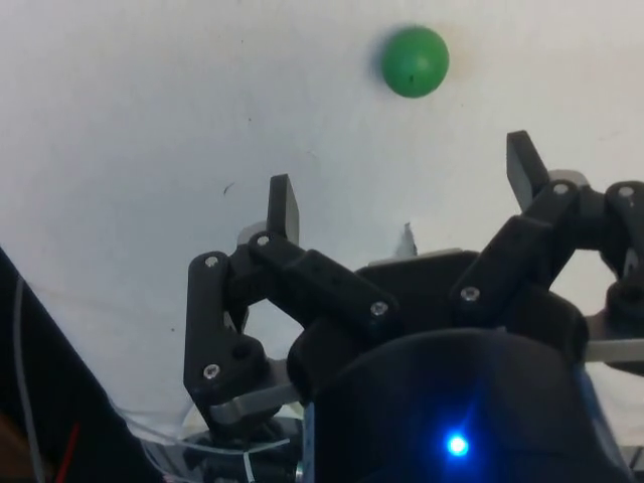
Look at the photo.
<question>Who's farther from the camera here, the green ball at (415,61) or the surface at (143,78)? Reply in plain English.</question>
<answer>Of the green ball at (415,61) and the surface at (143,78), the one with the larger depth is the surface at (143,78).</answer>
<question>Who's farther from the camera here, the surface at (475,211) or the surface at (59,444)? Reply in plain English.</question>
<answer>Of the surface at (475,211) and the surface at (59,444), the one with the larger depth is the surface at (59,444).</answer>
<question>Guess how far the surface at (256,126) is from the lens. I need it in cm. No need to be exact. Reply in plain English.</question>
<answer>Measured from the camera, the surface at (256,126) is 46 centimetres away.</answer>
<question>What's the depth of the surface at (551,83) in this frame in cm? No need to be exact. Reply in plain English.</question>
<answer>The distance between the lens and the surface at (551,83) is 43 centimetres.</answer>
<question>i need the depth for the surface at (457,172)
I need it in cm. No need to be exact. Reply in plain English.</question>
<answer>The estimated depth of the surface at (457,172) from the camera is 49 centimetres.</answer>
